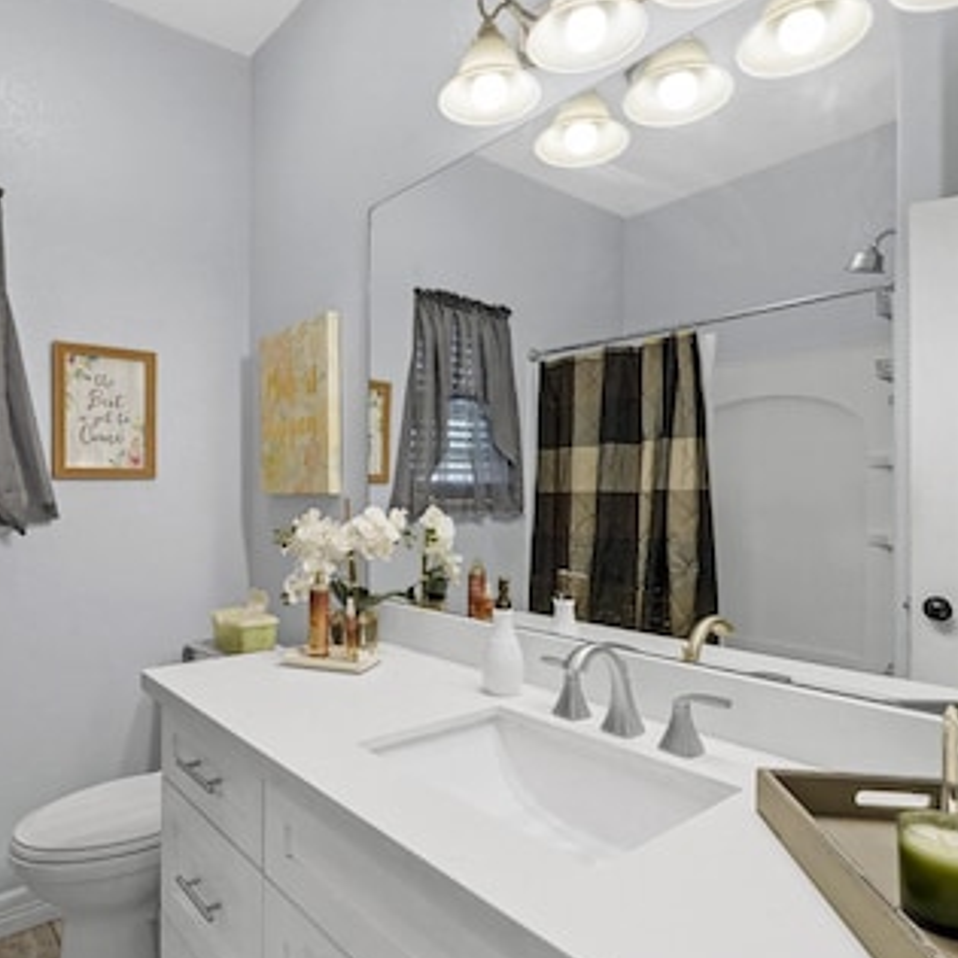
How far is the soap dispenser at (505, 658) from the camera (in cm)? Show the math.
Opposite edges: (505, 609), (502, 697)
Real span ≈ 17.2 cm
Span in pixels = √((505 − 502)² + (697 − 609)²) = 88 px
Focal length ≈ 770 px
Distance from the camera = focal length × real span ÷ span in pixels = 770 × 17.2 ÷ 88 = 150.5 cm
